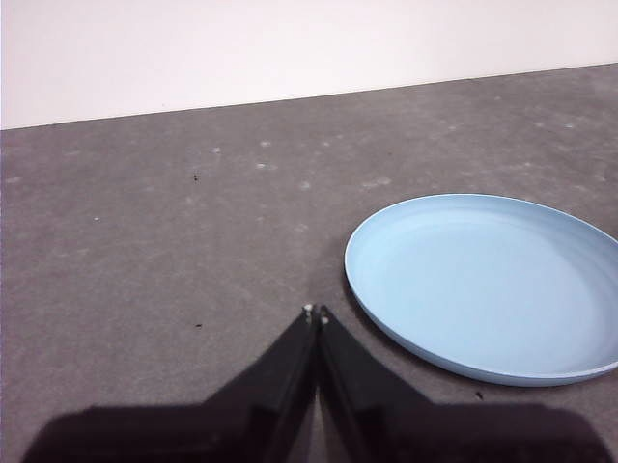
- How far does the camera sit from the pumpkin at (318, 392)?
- I can't spot any pumpkin.
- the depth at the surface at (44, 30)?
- Its depth is about 62.6 centimeters.
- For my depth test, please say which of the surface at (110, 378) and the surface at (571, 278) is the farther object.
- The surface at (571, 278), it's more distant.
